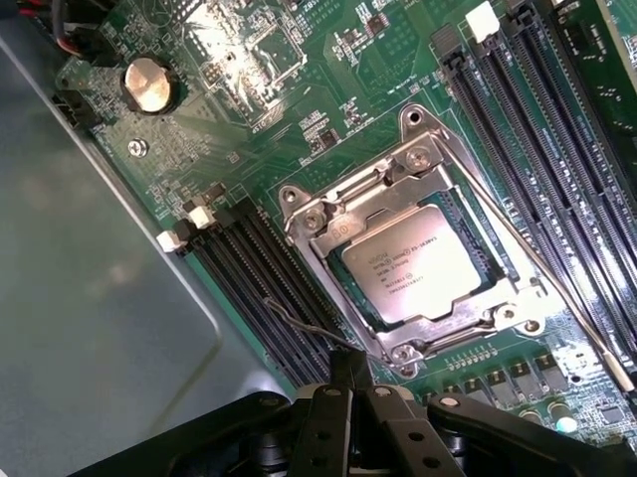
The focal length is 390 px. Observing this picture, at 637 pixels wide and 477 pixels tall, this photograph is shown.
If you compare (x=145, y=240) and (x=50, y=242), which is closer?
(x=50, y=242)

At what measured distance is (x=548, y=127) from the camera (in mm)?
127

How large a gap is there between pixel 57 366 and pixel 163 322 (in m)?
0.045

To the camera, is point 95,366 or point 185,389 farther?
point 185,389

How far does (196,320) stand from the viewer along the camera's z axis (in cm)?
17.9

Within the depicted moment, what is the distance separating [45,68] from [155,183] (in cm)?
6.6

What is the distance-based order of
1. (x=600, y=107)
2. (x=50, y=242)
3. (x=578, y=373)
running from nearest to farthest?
(x=600, y=107) → (x=50, y=242) → (x=578, y=373)

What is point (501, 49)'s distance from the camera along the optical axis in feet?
0.400

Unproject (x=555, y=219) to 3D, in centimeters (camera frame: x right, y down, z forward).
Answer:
(8.4, -0.8, 13.7)

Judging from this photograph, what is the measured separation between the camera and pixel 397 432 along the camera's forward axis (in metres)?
0.084

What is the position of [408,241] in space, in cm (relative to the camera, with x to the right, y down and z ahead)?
(3.4, 0.0, 14.9)

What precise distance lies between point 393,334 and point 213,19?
142mm

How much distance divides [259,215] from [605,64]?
0.125 metres

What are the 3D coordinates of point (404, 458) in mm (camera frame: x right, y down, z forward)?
(17, 41, 74)

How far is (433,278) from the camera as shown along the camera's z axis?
15.2cm

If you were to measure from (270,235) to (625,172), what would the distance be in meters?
0.128

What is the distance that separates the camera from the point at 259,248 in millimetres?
171

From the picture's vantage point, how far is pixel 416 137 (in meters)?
0.136

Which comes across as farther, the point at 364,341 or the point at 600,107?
the point at 364,341

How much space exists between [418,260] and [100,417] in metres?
0.122

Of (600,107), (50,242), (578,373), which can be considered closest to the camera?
(600,107)

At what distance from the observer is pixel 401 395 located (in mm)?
111

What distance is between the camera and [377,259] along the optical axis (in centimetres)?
15.4
